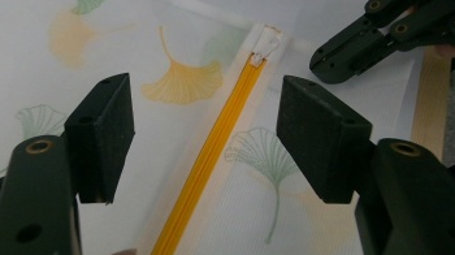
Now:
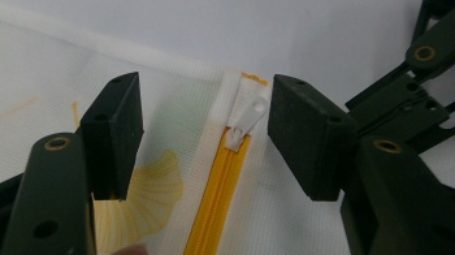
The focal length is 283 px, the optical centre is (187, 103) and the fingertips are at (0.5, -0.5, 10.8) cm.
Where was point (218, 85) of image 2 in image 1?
[247, 32]
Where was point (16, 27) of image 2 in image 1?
out of view
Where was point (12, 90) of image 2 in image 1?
[120, 18]
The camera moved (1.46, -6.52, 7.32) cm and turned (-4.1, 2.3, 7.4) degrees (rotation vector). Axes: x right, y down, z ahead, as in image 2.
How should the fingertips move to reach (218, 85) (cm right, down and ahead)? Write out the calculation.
Match in image 1: (247, 32)
Lens distortion: small
Corrected for the turn = (247, 32) rotated by (4.1, -2.3, -7.4) degrees = (225, 4)
Disparity in y = 4 - 85 = -81 px
Pixels from centre = 4 - 103 = -99 px
Depth = (focal length * move down - pixels from centre * move ahead) / disparity = (283 * (-6.52) - (-99) * 7.32) / (-81) = (-1845.16 - (-724.68)) / (-81) = -1120.48 / (-81) = 13.8 cm
Right of the camera = (x - centre x) * depth / focal length = (218 - 187) * 13.8 / 283 = 1.5 cm
Down from the camera = (y - centre y) * depth / focal length = (85 - 103) * 13.8 / 283 = -0.9 cm
From the fingertips = (right, down, depth) - fingertips = (1.5, -0.9, 13.8) - (0.5, -0.5, 10.8) = (1.0, -0.4, 3.0) cm
If I closed now, would that point be between the fingertips? no
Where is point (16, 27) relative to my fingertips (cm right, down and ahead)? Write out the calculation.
Match in image 1: out of view, so can't triangulate
Depth: about 14.7 cm
Right of the camera = (x - centre x) * depth / focal length = (16 - 187) * 14.7 / 283 = -8.9 cm
Down from the camera = (y - centre y) * depth / focal length = (27 - 103) * 14.7 / 283 = -3.9 cm
From the fingertips = (right, down, depth) - fingertips = (-8.9, -3.9, 14.7) - (0.5, -0.5, 10.8) = (-9.4, -3.4, 3.9) cm
If I closed now, would that point be between the fingertips? no
